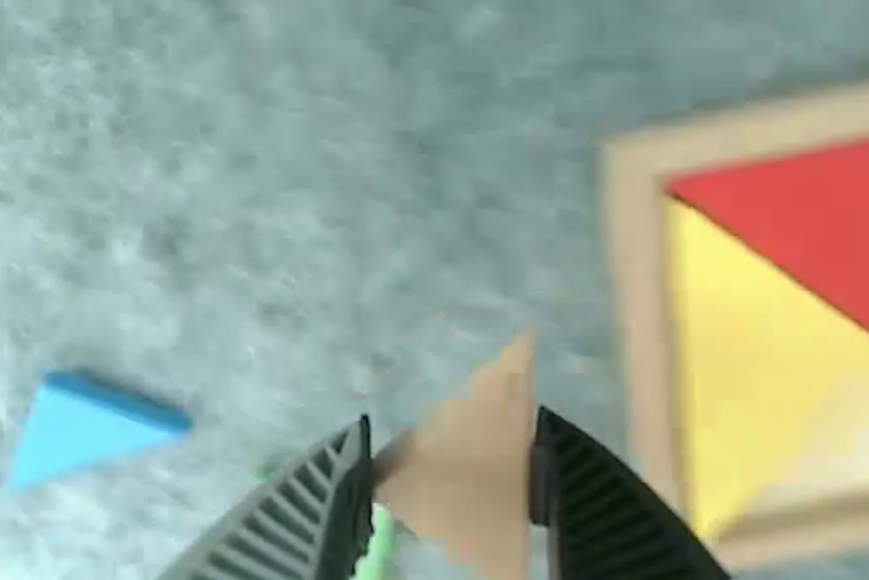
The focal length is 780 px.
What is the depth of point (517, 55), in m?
0.154
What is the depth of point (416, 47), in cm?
15.4
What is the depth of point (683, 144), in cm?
15.5
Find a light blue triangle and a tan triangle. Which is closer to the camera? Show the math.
Light blue triangle: pixel (88, 425), depth: about 18.5 cm
Tan triangle: pixel (472, 467), depth: about 10.9 cm
Depths: 10.9 < 18.5
Closer: tan triangle
